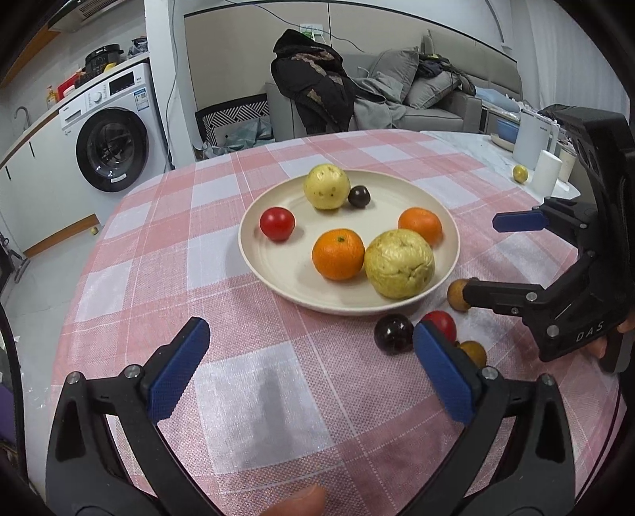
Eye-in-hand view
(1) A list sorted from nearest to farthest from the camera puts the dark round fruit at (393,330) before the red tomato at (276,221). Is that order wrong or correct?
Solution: correct
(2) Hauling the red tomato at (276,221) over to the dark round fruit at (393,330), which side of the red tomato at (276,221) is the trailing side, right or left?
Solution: left
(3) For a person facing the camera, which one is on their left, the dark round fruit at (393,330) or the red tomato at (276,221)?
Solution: the dark round fruit
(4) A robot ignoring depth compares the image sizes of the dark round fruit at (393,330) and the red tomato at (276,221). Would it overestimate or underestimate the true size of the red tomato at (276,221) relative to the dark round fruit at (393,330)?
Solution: underestimate
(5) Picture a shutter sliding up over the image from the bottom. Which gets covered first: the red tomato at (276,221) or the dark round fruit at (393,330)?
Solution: the dark round fruit
